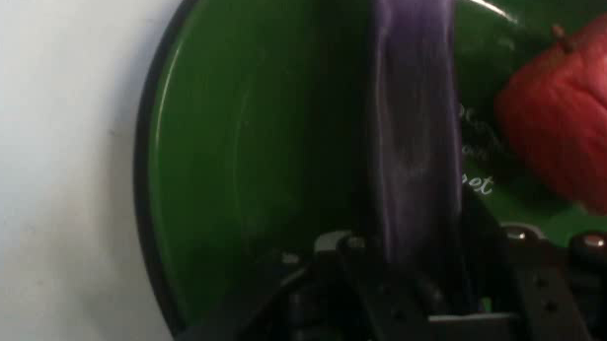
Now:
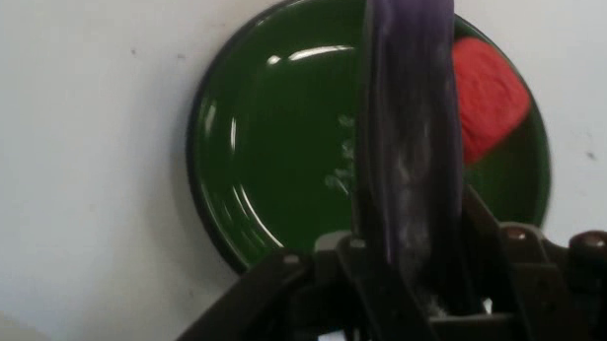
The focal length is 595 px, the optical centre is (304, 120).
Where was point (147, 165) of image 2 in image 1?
[73, 142]
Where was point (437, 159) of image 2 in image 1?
moved
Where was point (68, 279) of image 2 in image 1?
out of view
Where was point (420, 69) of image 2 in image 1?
moved
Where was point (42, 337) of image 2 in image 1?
out of view
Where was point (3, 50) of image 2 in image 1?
out of view
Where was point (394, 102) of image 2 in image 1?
moved
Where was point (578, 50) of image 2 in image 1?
out of view
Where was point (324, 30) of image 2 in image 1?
out of view
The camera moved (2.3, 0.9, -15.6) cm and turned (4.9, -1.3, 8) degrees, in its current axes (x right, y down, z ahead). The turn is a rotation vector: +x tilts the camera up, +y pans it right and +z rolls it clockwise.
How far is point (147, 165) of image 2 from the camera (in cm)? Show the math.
Same point in image 1: (73, 142)
Lens distortion: small
With the camera's turn undone = (73, 142) rotated by (-4.9, 1.3, -8) degrees = (95, 224)
Shift in y = 224 - 165 = 59 px
Pixels from centre = 224 - 120 = 104 px
Depth = (focal length * move down - pixels from centre * move ahead) / shift = (595 * 0.9 - 104 * (-15.6)) / 59 = (535.5 - (-1622.4)) / 59 = 2157.9 / 59 = 36.6 cm
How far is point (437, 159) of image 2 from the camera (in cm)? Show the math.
Same point in image 1: it moved, so can't triangulate
Depth ≈ 16.8 cm
